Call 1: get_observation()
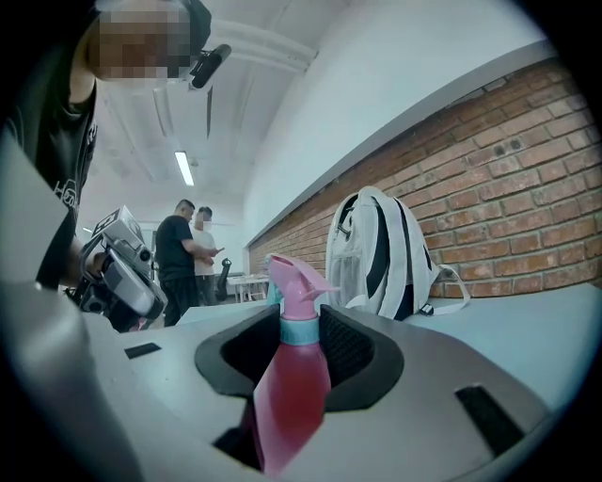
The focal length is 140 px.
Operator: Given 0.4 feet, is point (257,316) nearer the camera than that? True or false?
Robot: true
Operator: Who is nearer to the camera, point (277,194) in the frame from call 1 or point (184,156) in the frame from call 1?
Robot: point (277,194) in the frame from call 1
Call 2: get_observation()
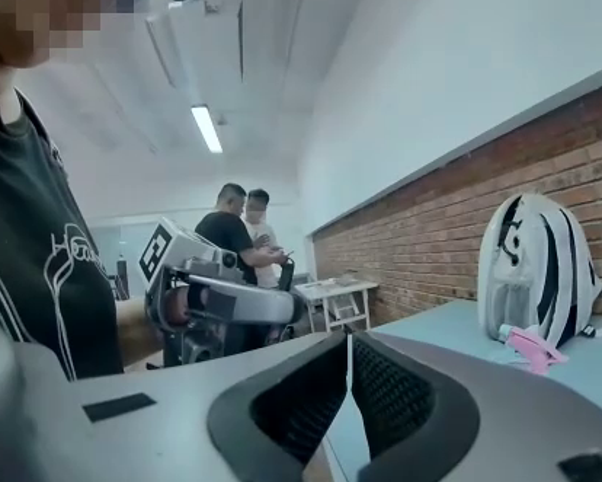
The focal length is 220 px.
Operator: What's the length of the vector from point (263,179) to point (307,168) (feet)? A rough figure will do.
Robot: 4 feet
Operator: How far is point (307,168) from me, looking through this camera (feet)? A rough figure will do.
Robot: 11 feet
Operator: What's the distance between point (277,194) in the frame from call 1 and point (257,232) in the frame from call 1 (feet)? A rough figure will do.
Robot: 3 feet
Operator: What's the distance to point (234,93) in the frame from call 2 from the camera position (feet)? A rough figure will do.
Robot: 8 feet
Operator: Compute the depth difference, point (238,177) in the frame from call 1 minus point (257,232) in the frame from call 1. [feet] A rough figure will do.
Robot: 3 feet
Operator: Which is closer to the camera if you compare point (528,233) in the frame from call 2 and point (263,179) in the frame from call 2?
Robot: point (528,233) in the frame from call 2
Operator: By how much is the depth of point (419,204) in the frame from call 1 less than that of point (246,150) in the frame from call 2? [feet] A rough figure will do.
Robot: 12 feet
